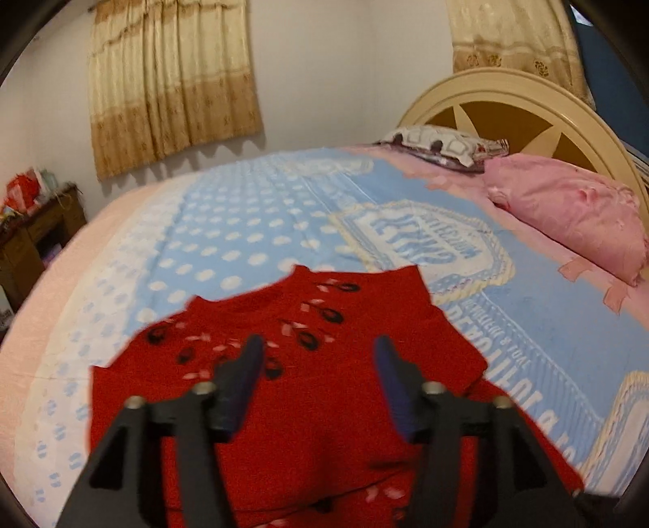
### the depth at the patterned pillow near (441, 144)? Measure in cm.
Approx. 82.7 cm.

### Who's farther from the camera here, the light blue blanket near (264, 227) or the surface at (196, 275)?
The light blue blanket near (264, 227).

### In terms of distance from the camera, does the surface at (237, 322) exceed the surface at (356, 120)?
No.

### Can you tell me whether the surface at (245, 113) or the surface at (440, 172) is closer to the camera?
The surface at (440, 172).

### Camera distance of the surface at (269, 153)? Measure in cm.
Approx. 188.1 cm.

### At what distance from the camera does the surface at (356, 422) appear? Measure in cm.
Approx. 17.3 cm.

